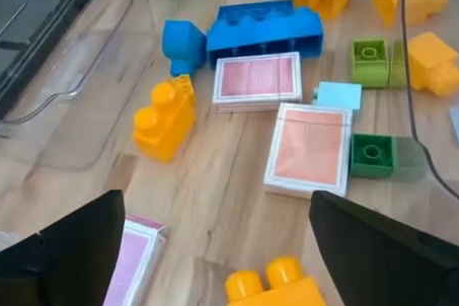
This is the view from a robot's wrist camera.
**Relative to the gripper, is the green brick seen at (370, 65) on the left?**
Nope.

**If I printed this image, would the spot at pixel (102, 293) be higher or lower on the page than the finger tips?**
The spot at pixel (102, 293) is lower in the image.

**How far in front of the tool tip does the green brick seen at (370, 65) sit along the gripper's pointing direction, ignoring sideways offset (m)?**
Approximately 0.237m.

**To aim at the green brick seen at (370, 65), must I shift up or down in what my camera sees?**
Camera frame says up.

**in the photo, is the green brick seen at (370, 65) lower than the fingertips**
Nope.

